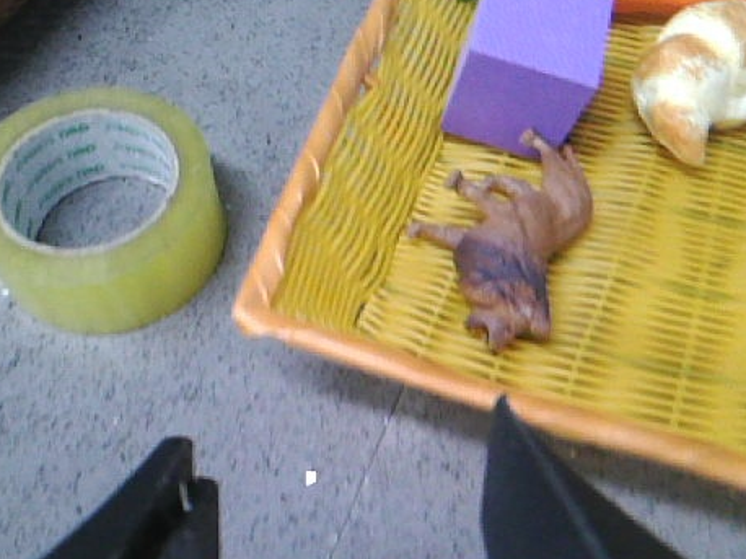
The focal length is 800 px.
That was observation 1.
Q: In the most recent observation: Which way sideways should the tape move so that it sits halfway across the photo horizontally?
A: Right
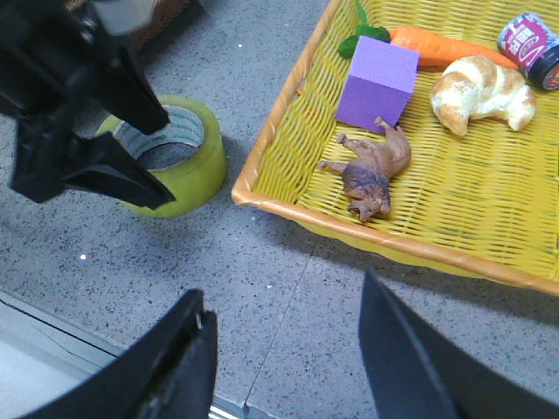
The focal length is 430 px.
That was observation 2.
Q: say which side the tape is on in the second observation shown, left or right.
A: Left
